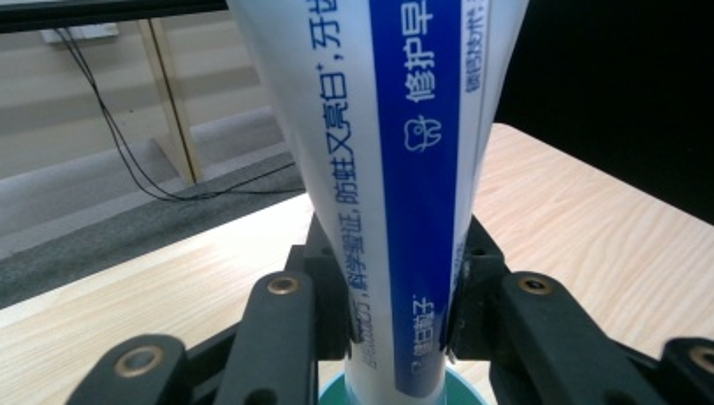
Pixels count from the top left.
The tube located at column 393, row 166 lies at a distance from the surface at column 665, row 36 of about 1125 mm.
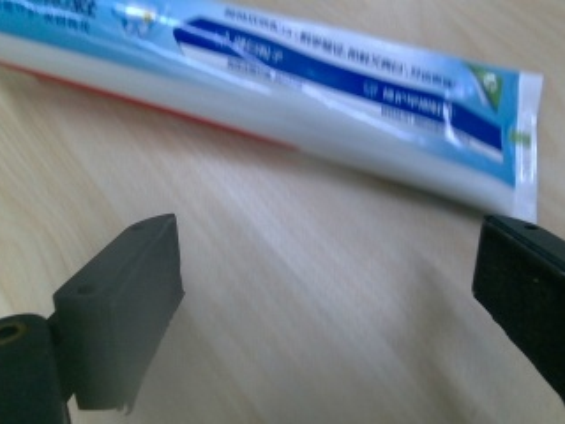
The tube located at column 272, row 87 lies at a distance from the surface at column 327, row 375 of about 90 mm.
